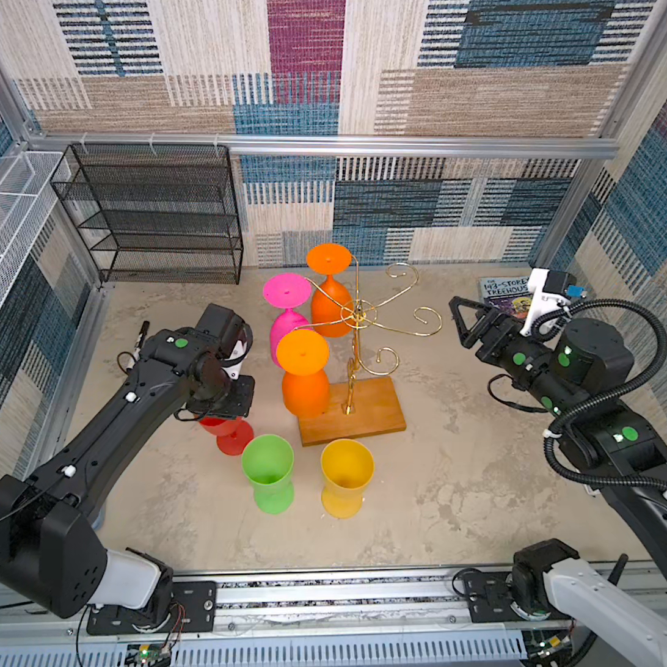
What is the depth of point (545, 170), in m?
1.064
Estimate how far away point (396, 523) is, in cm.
83.1
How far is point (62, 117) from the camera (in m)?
0.931
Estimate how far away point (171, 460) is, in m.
0.913
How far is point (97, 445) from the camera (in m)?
0.463
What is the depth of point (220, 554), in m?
0.804
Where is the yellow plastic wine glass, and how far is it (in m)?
(347, 465), 0.792 m
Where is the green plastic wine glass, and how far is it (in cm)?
(268, 460), 79.3 cm
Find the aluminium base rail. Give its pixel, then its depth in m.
(258, 620), 0.739 m
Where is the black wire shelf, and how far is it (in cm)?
(147, 214), 112.5 cm
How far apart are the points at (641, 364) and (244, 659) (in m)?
0.896
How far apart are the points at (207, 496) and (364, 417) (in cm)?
34.1
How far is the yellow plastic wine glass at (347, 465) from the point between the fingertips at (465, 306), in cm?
33.2
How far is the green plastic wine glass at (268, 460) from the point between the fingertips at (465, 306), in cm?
41.1
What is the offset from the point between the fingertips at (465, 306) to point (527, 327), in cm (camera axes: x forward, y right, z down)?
-9.8, 4.5, 2.8
